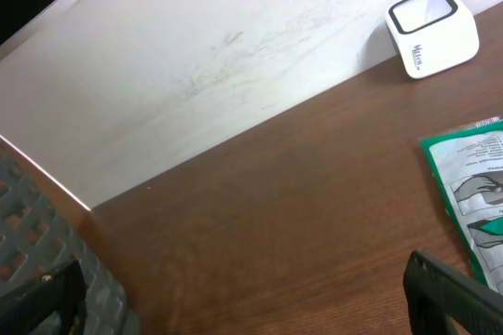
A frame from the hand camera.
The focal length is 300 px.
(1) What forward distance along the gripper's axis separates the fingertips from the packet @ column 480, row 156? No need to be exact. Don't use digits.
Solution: Seventeen centimetres.
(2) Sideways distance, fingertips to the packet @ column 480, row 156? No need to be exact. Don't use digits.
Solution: Right: twenty-one centimetres.
